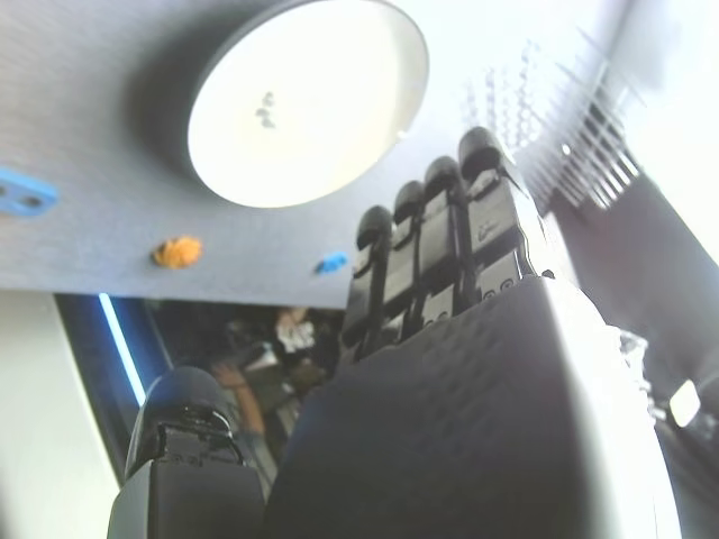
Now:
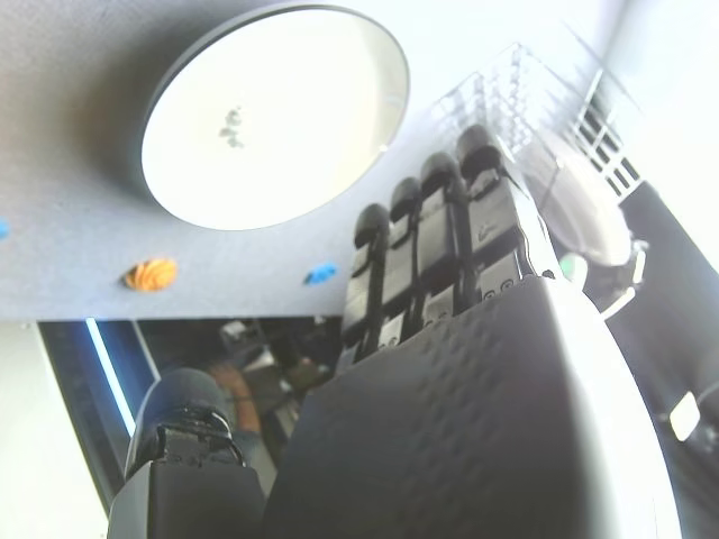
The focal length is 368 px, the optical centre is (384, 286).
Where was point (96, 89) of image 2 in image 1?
[152, 65]
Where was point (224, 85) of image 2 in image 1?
[263, 68]
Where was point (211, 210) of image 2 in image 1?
[243, 187]
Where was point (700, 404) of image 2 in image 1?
[700, 392]
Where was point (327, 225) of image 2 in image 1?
[342, 212]
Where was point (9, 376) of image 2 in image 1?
[29, 356]
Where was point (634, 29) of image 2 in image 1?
[636, 29]
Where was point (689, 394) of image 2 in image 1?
[688, 382]
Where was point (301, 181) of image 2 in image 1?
[324, 164]
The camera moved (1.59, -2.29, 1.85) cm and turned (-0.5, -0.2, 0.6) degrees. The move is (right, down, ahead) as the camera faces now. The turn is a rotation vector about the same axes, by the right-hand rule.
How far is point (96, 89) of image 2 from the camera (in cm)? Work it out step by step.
Same point in image 1: (152, 65)
Lens distortion: small
Without the rotation = (152, 65) rotated by (0.5, 0.2, -0.6) degrees = (150, 64)
Parallax in x = 150 − 96 = 54 px
Pixels from centre = 150 − 384 = -234 px
Depth = (focal length × move right − pixels from centre × move ahead) / parallax = (368 × 1.59 − (-234) × 1.85) / 54 = (585.12 − (-432.9)) / 54 = 1018.02 / 54 = 18.9 cm
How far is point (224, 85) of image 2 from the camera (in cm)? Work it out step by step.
Same point in image 1: (263, 68)
Lens distortion: small
Without the rotation = (263, 68) rotated by (0.5, 0.2, -0.6) degrees = (261, 65)
Parallax in x = 261 − 224 = 37 px
Pixels from centre = 261 − 384 = -123 px
Depth = (focal length × move right − pixels from centre × move ahead) / parallax = (368 × 1.59 − (-123) × 1.85) / 37 = (585.12 − (-227.55)) / 37 = 812.67 / 37 = 22.0 cm
